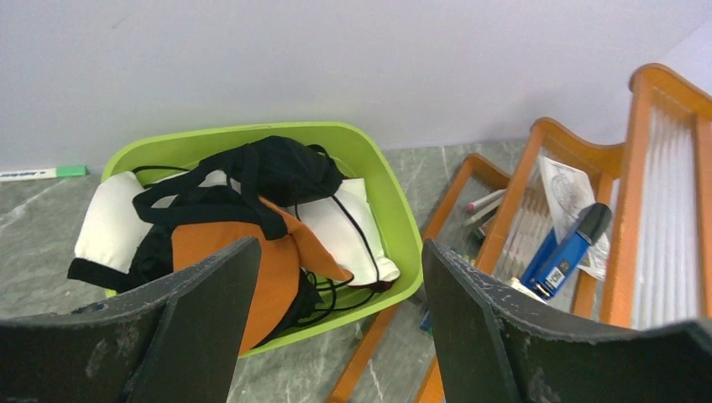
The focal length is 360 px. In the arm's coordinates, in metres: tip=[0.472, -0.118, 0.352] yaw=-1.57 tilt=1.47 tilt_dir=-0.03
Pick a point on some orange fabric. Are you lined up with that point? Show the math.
Orange fabric: at (295, 251)
Where the gripper would land, going straight down: (269, 370)
Gap right in the picture ≈ 0.001 m
Gap up in the picture ≈ 0.084 m
Picture right, in the arm's axes = (cos(yaw), sin(yaw)) = (cos(-1.57), sin(-1.57)) = (0.001, -1.000)
Picture up, in the arm's axes = (-sin(yaw), cos(yaw)) = (1.000, 0.001)
Move = gap right × picture right + gap up × picture up = 0.001 × (0.001, -1.000) + 0.084 × (1.000, 0.001) = (0.084, -0.001) m
Target = tip + move = (0.472, -0.118) + (0.084, -0.001) = (0.556, -0.119) m
Length of the move = √(0.084² + (-0.001)²) = 0.084 m
Lined up (within 0.02 m)? 0.084 ≥ 0.02, so no
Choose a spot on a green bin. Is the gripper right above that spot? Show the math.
Green bin: at (176, 150)
Where the gripper would land, going straight down: (269, 370)
Gap right in the picture ≈ -0.153 m
Gap up in the picture ≈ 0.236 m
Picture right, in the arm's axes = (cos(yaw), sin(yaw)) = (cos(-1.57), sin(-1.57)) = (0.001, -1.000)
Picture up, in the arm's axes = (-sin(yaw), cos(yaw)) = (1.000, 0.001)
Move = gap right × picture right + gap up × picture up = -0.153 × (0.001, -1.000) + 0.236 × (1.000, 0.001) = (0.236, 0.153) m
Target = tip + move = (0.472, -0.118) + (0.236, 0.153) = (0.708, 0.035) m
Length of the move = √(0.236² + 0.153²) = 0.281 m
Lined up (within 0.02 m)? 0.281 ≥ 0.02, so no
